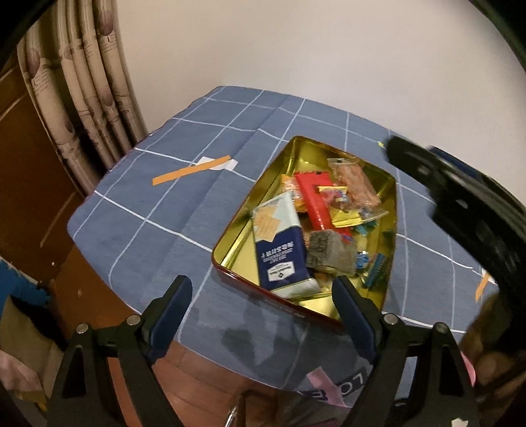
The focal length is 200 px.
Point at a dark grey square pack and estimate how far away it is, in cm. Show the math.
Location: (328, 253)
Edge pixels: (330, 273), (334, 230)
Span in the image = sqrt((334 - 330)^2 + (273 - 230)^2) = 43 px
Actual span ≈ 4.0 cm
Depth = focal length * actual span / span in the image = 200 * 4.0 / 43 = 18.6 cm
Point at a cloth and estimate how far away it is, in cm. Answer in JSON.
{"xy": [148, 204], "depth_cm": 27.5}
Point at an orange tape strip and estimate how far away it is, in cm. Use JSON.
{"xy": [190, 170], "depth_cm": 31.4}
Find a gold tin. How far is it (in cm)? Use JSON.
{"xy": [229, 249], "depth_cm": 23.4}
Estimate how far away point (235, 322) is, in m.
0.198
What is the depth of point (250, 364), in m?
0.174
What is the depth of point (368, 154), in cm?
36.6
